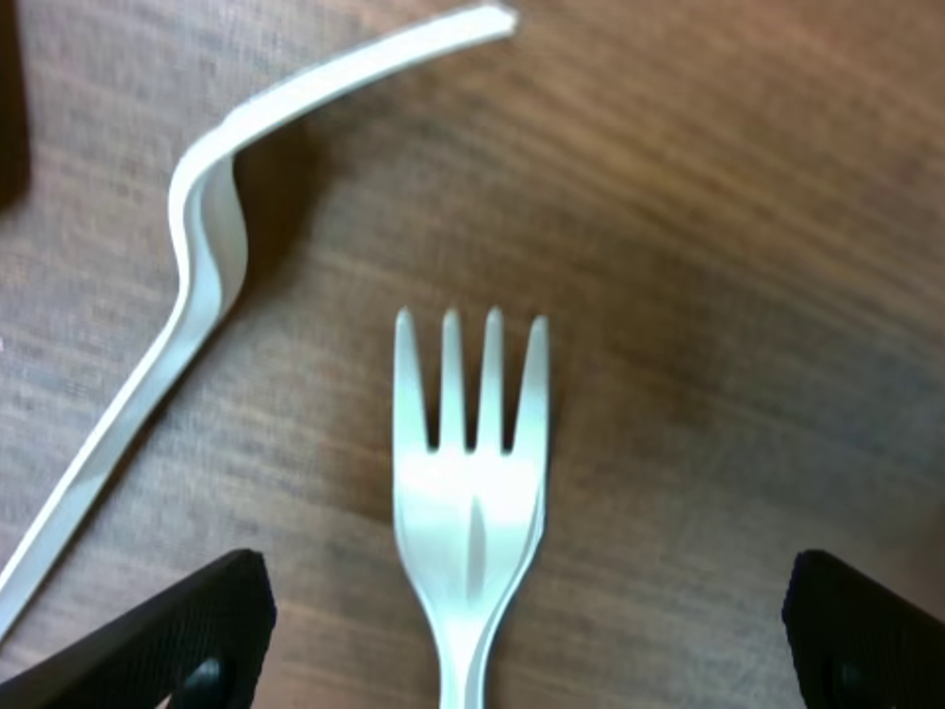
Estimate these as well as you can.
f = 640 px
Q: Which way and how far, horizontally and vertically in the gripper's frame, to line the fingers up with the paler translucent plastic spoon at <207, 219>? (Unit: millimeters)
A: It's 48 mm to the left and 49 mm up in the gripper's frame.
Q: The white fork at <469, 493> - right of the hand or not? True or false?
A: false
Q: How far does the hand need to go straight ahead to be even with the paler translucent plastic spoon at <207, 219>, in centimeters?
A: It's 2.3 cm.
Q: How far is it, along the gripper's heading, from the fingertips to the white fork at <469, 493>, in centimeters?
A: Approx. 1.9 cm.
